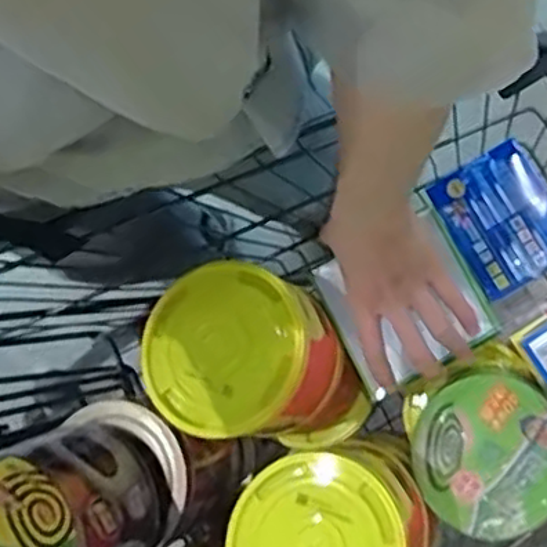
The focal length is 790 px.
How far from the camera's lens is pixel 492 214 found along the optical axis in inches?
30.58

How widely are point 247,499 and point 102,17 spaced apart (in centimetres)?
45.5

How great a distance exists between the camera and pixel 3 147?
0.394m

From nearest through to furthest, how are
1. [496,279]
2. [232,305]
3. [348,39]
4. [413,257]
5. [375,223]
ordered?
[348,39]
[375,223]
[413,257]
[232,305]
[496,279]

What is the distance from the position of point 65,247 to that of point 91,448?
6.66 inches

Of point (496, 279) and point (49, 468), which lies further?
point (496, 279)

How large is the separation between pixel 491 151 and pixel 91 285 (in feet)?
1.408

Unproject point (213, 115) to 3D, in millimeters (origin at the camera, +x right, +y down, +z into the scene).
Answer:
(-29, -78, 390)

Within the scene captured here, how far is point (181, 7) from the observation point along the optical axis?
314 millimetres

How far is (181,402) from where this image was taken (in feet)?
2.214

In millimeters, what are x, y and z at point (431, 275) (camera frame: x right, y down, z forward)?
(126, 2, 624)

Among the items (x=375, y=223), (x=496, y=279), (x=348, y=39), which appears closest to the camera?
(x=348, y=39)

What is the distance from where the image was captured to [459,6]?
0.320m

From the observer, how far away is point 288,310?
658 mm

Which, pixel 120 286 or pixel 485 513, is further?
pixel 120 286

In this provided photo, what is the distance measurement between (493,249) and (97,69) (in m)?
0.543

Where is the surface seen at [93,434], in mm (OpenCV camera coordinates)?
(-146, 131, 706)

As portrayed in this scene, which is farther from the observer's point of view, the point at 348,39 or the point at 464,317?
the point at 464,317

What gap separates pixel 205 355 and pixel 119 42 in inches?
15.70

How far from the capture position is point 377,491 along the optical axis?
62.3 centimetres

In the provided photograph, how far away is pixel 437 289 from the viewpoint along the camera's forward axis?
0.629 m

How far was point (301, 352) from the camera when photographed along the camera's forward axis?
652 mm

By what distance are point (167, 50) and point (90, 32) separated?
42mm
